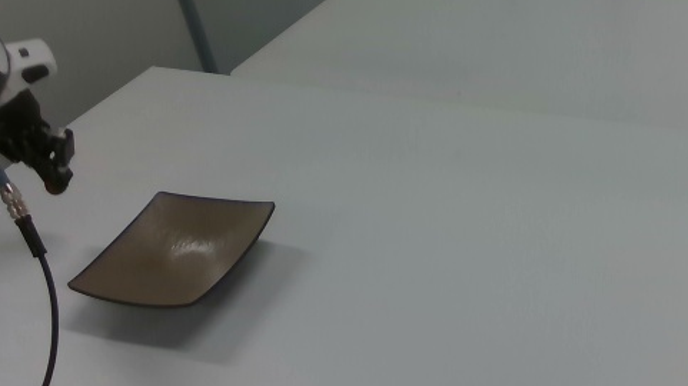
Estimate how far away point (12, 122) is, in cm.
115.7
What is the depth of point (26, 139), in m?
1.200
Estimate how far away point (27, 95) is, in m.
1.174
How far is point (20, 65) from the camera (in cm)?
112.8
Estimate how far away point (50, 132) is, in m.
1.203
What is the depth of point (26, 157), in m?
1.241
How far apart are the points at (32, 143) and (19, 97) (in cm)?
7.8
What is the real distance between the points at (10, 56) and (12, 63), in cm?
2.3
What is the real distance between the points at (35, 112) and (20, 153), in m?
0.083
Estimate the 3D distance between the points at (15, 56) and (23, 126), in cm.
9.6
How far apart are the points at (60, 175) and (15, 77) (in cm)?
19.0
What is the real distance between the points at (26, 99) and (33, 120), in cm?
3.2
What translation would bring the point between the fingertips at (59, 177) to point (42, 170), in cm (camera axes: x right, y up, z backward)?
-1.9, 1.1, 1.5
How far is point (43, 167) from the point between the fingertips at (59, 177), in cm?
2.6
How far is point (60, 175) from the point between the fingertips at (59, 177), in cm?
3.0
